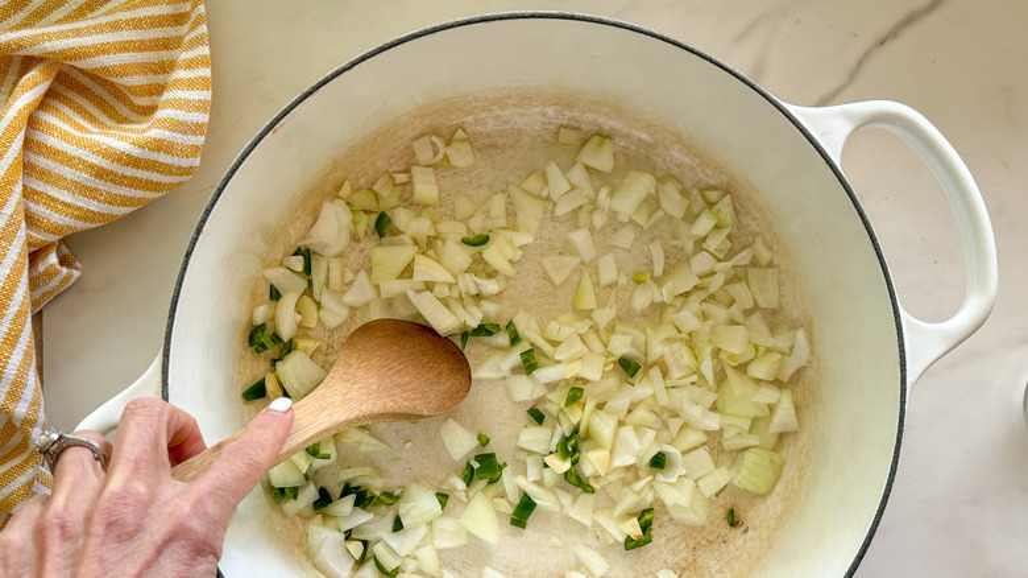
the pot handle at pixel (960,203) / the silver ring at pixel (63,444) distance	34.2 cm
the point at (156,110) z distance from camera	48.1 cm
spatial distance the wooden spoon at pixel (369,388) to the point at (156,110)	14.7 cm
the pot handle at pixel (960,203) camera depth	44.2 cm
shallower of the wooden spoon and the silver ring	the silver ring
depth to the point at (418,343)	49.7 cm
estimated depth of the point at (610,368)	50.8 cm
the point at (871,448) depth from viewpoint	47.5 cm
